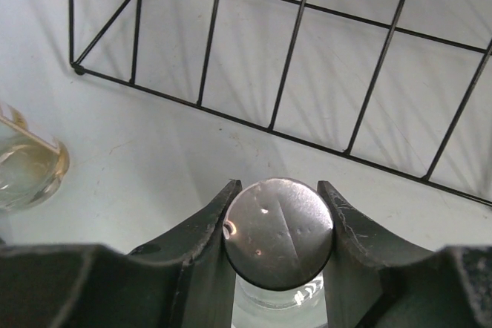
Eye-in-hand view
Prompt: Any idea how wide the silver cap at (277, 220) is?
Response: About 3.2 centimetres.

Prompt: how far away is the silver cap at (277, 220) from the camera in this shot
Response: Roughly 9.4 centimetres from the viewpoint.

